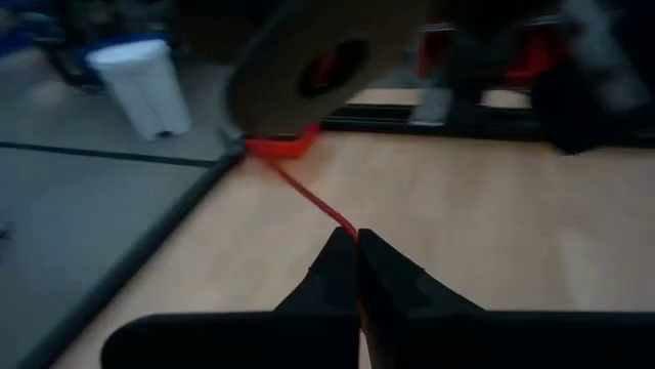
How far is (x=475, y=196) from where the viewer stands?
17.00 inches

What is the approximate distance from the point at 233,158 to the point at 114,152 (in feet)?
7.43

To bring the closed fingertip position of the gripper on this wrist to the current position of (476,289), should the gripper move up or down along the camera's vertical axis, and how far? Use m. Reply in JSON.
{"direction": "down", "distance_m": 0.083}

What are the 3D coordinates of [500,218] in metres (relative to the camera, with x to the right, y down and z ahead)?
(0.206, 0.038, 0.396)

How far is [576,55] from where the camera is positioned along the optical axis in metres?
0.13

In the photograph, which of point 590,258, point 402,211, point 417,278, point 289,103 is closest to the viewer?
point 417,278

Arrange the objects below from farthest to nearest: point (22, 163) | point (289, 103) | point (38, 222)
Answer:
point (22, 163)
point (38, 222)
point (289, 103)

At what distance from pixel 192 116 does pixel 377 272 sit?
2.86 metres

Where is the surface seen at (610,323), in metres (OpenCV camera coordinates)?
(0.031, 0.015, 0.036)

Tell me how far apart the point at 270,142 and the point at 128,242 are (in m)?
1.43

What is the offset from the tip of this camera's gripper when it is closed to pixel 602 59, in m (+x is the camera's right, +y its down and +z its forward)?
(0.090, -0.066, 0.010)

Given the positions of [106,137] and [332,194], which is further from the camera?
[106,137]

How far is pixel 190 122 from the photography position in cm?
254.4

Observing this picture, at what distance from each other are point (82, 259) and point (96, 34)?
8.067ft

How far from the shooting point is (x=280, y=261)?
0.40 meters

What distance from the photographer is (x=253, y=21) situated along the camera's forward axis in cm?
10.5

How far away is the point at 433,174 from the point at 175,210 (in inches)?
14.77

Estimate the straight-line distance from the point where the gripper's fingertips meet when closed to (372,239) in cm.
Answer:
1.4

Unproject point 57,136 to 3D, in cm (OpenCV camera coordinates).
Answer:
(-224.1, -41.6, 270.0)

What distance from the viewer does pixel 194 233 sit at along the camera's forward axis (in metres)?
0.46

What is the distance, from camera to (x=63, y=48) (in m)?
3.04

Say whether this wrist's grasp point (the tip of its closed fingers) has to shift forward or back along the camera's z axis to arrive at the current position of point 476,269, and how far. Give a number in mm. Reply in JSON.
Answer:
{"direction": "forward", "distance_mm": 240}

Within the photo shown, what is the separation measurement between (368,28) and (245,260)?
1.188ft

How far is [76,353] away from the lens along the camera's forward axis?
34.1 centimetres

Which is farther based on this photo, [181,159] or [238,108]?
[181,159]

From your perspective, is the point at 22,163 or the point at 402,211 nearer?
the point at 402,211

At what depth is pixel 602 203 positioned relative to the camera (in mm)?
391
